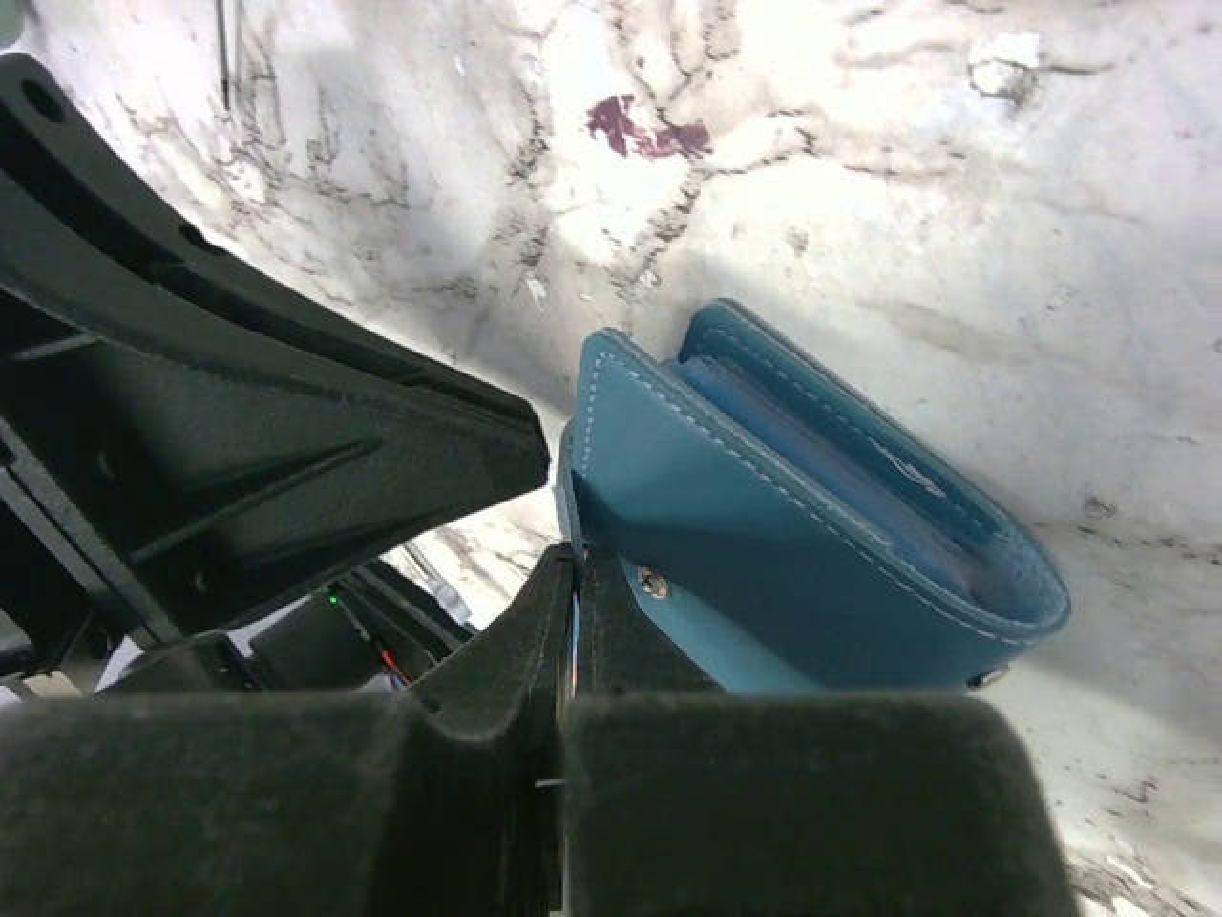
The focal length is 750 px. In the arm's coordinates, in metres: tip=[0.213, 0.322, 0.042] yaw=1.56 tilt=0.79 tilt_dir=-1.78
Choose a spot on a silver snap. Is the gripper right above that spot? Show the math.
Silver snap: at (655, 583)
Going straight down, the gripper lands at: (681, 490)
Error right in the picture: about 0.013 m (measured parallel to the ground, though from here the point appears left of the landing spot)
Error up in the picture: about 0.000 m
Picture right, in the arm's axes = (cos(yaw), sin(yaw)) = (cos(1.56), sin(1.56)) = (0.011, 1.000)
Picture up, in the arm's axes = (-sin(yaw), cos(yaw)) = (-1.000, 0.011)
Move = error right * picture right + error up * picture up = 0.013 * (0.011, 1.000) + 0.000 * (-1.000, 0.011) = (0.000, 0.013) m
New position = tip + move = (0.213, 0.322) + (0.000, 0.013) = (0.213, 0.335) m
Distance to move = sqrt(0.000^2 + 0.013^2) = 0.013 m
Lined up (within 0.02 m)? 0.013 < 0.02, so yes
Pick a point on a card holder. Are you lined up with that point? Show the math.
Card holder: at (825, 554)
Going straight down, the gripper lands at: (681, 490)
Error right in the picture: about 0.044 m
Error up in the picture: about 0.030 m (measured parallel to the ground, though from here the point appears below the landing spot)
Picture right, in the arm's axes = (cos(yaw), sin(yaw)) = (cos(1.56), sin(1.56)) = (0.011, 1.000)
Picture up, in the arm's axes = (-sin(yaw), cos(yaw)) = (-1.000, 0.011)
Move = error right * picture right + error up * picture up = 0.044 * (0.011, 1.000) + 0.030 * (-1.000, 0.011) = (-0.030, 0.044) m
New position = tip + move = (0.213, 0.322) + (-0.030, 0.044) = (0.183, 0.366) m
Distance to move = sqrt((-0.030)^2 + 0.044^2) = 0.053 m
Lined up (within 0.02 m)? 0.053 >= 0.02, so no
